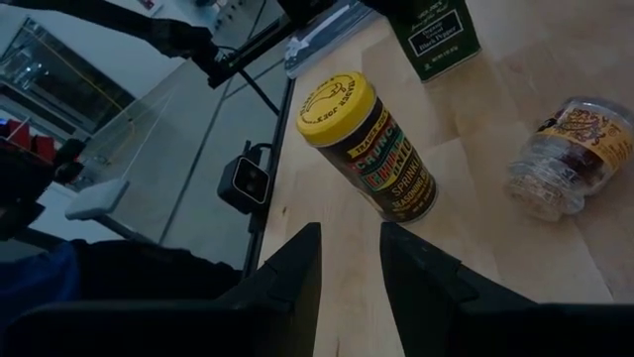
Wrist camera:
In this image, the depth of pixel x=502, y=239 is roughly 19.1 centimeters.
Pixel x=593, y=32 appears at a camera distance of 23.2 centimeters.
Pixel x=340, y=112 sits 17.1 centimeters from the camera.
